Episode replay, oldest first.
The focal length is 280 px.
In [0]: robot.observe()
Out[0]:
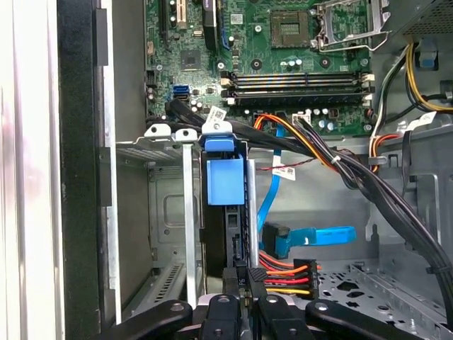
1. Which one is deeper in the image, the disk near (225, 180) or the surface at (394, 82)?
the surface at (394, 82)
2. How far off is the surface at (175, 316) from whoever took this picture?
roughly 10.1 centimeters
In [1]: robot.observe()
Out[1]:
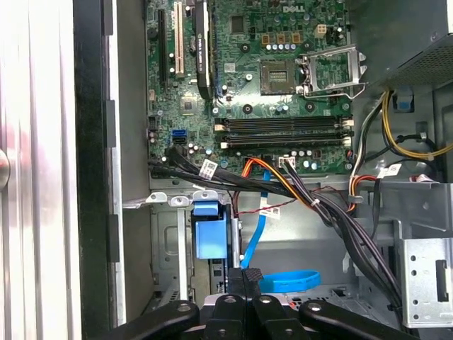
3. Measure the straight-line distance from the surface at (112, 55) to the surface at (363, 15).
roughly 27.8 centimeters
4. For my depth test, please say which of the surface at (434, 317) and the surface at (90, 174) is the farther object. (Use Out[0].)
the surface at (434, 317)
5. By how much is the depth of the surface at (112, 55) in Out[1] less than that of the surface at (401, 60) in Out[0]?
10.6 centimeters
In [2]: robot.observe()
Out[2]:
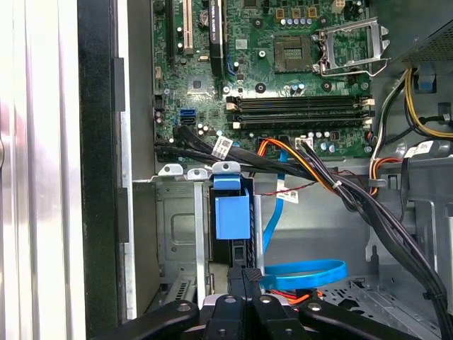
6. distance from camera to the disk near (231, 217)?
roughly 17.3 centimeters
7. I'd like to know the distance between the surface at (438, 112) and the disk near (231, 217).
roughly 30.6 centimeters
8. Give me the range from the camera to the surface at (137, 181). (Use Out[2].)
roughly 17.3 centimeters
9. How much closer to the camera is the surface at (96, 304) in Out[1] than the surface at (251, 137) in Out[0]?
6.2 centimeters
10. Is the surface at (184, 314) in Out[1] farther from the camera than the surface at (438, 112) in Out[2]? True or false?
false
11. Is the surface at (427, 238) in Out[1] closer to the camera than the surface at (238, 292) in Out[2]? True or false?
false
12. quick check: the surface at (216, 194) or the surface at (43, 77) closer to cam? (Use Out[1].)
the surface at (216, 194)
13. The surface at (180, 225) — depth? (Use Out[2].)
roughly 32.6 centimeters
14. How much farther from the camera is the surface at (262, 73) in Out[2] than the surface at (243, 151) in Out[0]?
14.6 centimeters
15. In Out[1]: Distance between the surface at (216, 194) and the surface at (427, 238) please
roughly 14.7 centimeters
